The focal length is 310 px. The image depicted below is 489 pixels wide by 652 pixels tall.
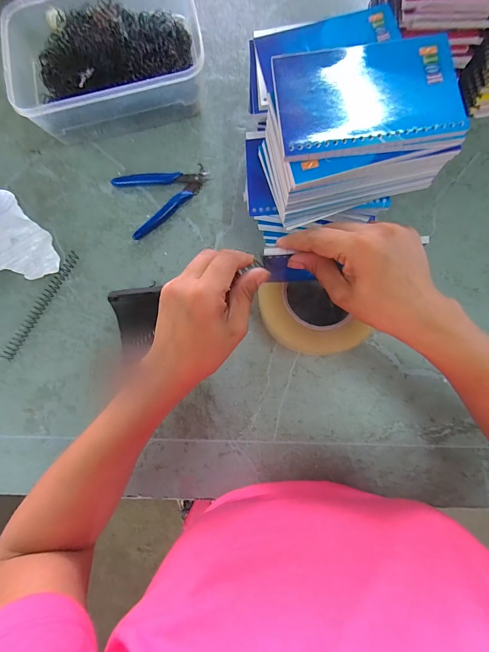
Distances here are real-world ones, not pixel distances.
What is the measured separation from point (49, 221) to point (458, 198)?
0.52 m

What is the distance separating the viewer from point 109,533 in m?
1.11

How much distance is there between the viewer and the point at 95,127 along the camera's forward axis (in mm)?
416

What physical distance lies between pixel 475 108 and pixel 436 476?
0.44 metres

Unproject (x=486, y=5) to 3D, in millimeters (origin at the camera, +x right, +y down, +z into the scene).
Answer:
(235, -311, 303)

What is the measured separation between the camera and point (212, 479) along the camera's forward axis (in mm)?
356

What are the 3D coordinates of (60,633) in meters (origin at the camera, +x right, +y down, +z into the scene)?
(-0.111, 0.185, 0.188)

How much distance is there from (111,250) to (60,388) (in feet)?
0.60

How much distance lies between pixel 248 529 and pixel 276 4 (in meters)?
0.64

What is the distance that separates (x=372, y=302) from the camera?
21.2 centimetres

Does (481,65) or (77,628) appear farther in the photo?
(481,65)

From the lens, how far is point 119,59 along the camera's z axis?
1.255 feet

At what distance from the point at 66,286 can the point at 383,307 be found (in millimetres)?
374

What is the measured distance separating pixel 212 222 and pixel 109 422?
26.7cm

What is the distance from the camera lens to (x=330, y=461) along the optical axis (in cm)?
35.0

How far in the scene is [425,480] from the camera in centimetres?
34.0

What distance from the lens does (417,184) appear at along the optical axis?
0.27 meters

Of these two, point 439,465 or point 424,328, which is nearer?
point 424,328

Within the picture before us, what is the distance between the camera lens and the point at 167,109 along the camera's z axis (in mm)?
418

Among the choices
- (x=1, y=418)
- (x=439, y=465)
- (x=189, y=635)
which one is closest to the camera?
(x=189, y=635)

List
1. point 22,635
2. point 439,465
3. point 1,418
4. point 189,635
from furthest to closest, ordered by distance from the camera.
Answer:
point 1,418 > point 439,465 > point 22,635 > point 189,635

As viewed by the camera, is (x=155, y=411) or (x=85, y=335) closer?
(x=155, y=411)

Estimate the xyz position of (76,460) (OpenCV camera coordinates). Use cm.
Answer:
(-13.2, 10.6, 24.5)
